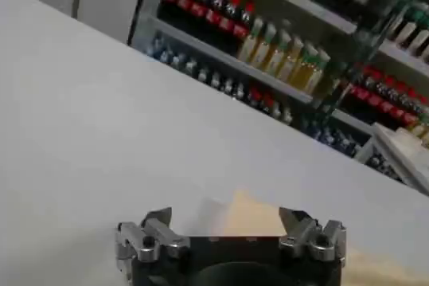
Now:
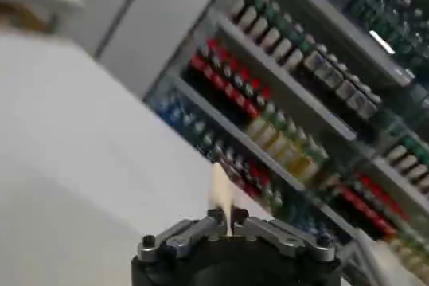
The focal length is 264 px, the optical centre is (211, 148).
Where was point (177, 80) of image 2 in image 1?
[156, 22]
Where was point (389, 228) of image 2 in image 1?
[409, 116]
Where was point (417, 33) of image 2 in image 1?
out of view
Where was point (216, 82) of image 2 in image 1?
[193, 11]
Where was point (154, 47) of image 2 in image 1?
out of view
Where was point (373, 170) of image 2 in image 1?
[384, 61]
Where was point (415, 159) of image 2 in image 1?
[428, 34]
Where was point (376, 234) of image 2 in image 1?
[395, 124]
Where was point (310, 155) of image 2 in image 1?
[310, 62]
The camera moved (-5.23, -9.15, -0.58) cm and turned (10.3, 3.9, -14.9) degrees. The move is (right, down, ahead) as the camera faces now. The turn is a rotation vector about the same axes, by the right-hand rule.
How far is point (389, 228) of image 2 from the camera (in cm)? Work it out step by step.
Match in image 1: (409, 116)
Lens distortion: small
With the camera's turn undone = (409, 116) rotated by (-10.3, -3.9, 14.9) degrees = (380, 211)
Shift in y = 211 - 228 = -17 px
Pixels from centre = 211 - 148 = 63 px
Depth = (focal length * move down - pixels from centre * move ahead) / shift = (264 * (-9.15) - 63 * (-0.58)) / (-17) = (-2415.6 - (-36.54)) / (-17) = -2379.06 / (-17) = 139.9 cm
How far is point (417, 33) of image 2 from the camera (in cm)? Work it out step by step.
Match in image 1: out of view, so can't triangulate
Depth by eye: about 118.5 cm
